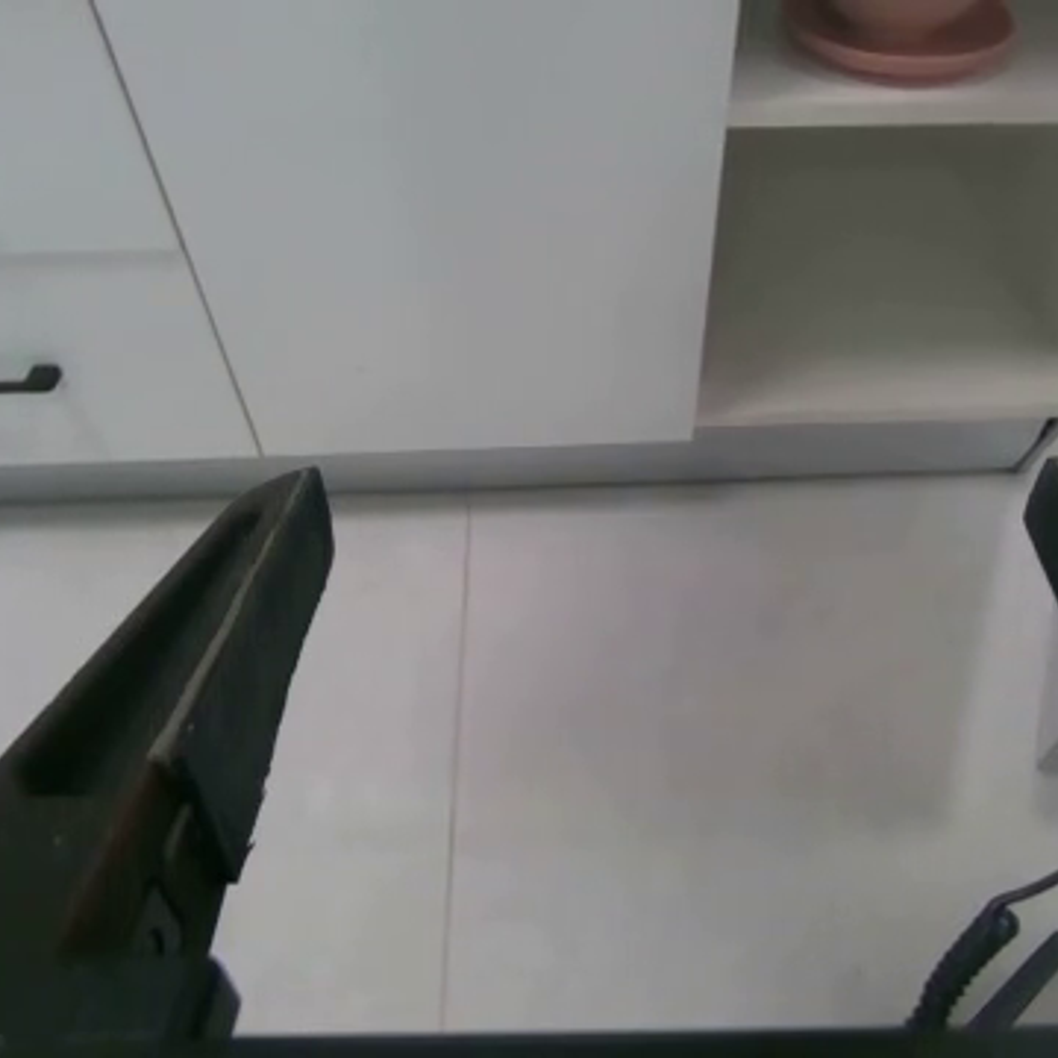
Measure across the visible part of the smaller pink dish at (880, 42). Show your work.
Physical span ≈ 15.5 cm
Edges: (797, 42), (1012, 42)
Apparent span = 1012 − 797 = 215 px
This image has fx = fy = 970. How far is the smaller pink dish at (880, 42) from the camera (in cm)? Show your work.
Depth = focal length × physical span ÷ apparent span = 970 × 15.5 ÷ 215 = 69.9 cm
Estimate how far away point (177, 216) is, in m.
0.680
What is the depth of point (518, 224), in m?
0.709
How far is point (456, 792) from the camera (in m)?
0.788
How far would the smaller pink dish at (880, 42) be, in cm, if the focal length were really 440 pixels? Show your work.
Depth = focal length × physical span ÷ apparent span = 440 × 15.5 ÷ 215 = 31.7 cm
